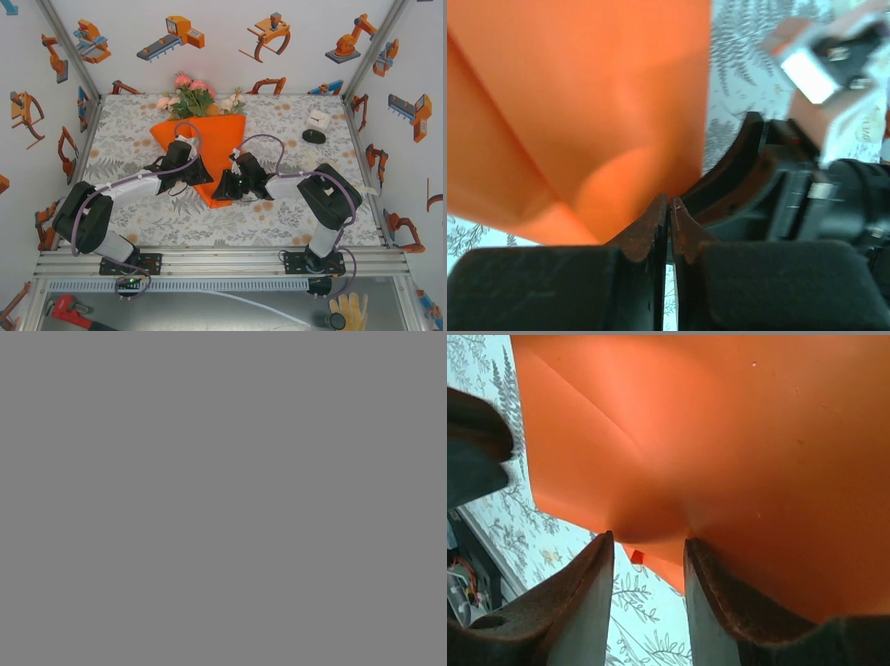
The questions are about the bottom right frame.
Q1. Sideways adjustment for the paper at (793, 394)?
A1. Something like 1.4 inches to the right.

